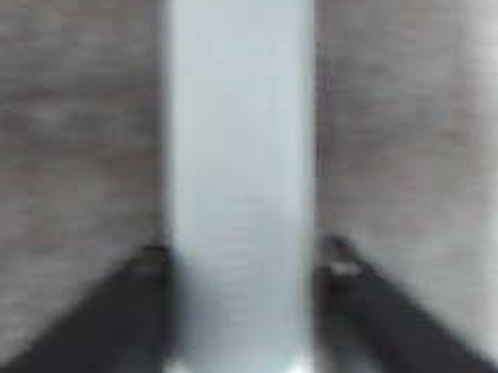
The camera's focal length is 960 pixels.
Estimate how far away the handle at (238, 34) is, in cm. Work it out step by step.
Actual span ≈ 1.9 cm
Endpoints: (163, 34), (313, 34)
Apparent span = 313 − 163 = 150 px
Depth = focal length × actual span ÷ apparent span = 960 × 1.9 ÷ 150 = 12.2 cm
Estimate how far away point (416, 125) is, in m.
0.144
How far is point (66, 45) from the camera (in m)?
0.133
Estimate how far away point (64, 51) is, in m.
0.133
